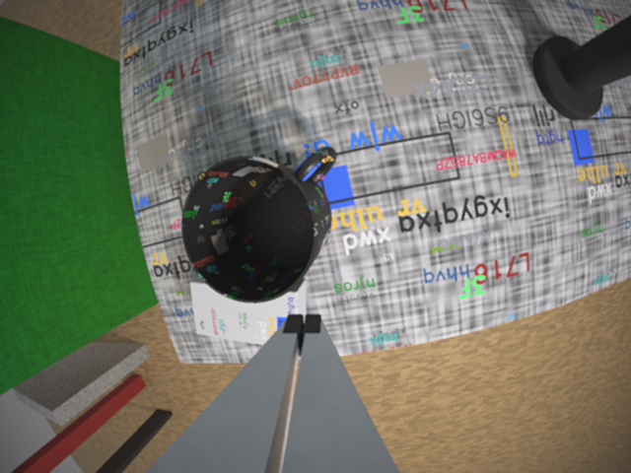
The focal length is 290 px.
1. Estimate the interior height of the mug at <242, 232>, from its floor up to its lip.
8 cm
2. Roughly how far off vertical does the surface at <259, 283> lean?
1°
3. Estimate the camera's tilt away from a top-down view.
13°
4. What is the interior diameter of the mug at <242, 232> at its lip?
9 cm
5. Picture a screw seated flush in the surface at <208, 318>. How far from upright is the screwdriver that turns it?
0°
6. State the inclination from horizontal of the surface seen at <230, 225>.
89°
